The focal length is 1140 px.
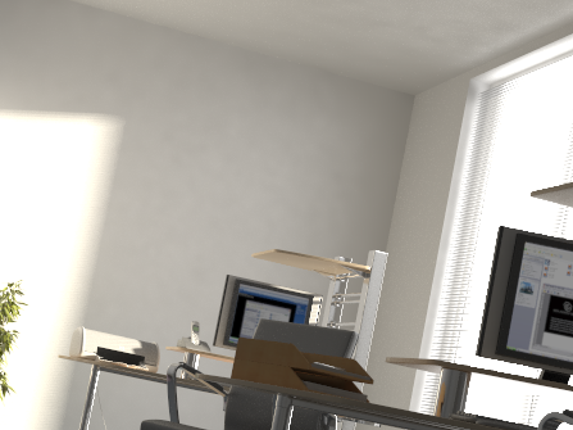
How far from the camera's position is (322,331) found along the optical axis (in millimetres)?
4668

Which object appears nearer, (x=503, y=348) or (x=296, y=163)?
(x=503, y=348)

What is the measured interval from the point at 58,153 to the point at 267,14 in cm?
158

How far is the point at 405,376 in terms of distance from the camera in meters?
7.14

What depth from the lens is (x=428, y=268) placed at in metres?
7.21

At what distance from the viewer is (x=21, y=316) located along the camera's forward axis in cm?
704

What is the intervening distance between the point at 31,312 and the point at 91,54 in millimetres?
1713

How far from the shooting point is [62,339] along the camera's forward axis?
711 cm

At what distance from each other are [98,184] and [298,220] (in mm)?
1378

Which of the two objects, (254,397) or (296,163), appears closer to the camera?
(254,397)

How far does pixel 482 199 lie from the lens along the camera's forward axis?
6978 mm

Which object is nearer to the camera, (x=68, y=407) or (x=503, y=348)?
(x=503, y=348)

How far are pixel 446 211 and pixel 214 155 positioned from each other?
155 cm

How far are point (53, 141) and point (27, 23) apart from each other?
0.77 metres

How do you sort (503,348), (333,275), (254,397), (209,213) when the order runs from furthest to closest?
(209,213) > (333,275) > (254,397) > (503,348)

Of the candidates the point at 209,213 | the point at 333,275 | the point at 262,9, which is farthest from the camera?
the point at 209,213

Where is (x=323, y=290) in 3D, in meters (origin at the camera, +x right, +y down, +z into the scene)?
(0.25, 0.51, 7.73)

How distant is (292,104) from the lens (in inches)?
307

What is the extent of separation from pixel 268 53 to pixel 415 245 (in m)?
1.61

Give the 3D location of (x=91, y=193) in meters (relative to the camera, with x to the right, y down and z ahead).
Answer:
(-1.25, -0.14, 7.27)

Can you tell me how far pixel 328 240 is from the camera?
778 centimetres

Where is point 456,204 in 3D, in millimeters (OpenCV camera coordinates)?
(1047, -57, 7221)

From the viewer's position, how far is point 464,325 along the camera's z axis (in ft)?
22.9
